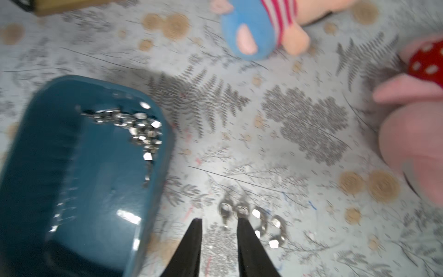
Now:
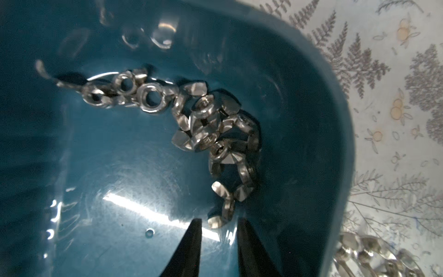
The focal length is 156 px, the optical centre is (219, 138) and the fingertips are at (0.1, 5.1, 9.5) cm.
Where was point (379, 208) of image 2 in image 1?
[254, 184]
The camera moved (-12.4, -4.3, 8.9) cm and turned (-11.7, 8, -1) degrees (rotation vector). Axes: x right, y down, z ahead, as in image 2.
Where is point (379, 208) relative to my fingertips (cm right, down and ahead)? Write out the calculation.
Match in image 1: (254, 184)
Lens distortion: small
Corrected for the turn = (254, 184) rotated by (11.7, -8, 1) degrees = (230, 151)
Shift in x = 230 − 379 = -149 px
Pixels from centre = 230 − 219 = 11 px
Depth = (focal length × move right − pixels from centre × move ahead) ÷ shift = (156 × (-12.4) − 11 × 8.9) ÷ (-149) = (-1934.4 − 97.9) ÷ (-149) = -2032.3 ÷ (-149) = 13.6 cm
Right of the camera ≈ 14.0 cm
Down from the camera ≈ 5.7 cm
From the fingertips = (right, down, depth) − fingertips = (14.0, 5.7, 13.6) − (0.1, 5.1, 9.5) = (13.9, 0.6, 4.1) cm
Between the fingers? no
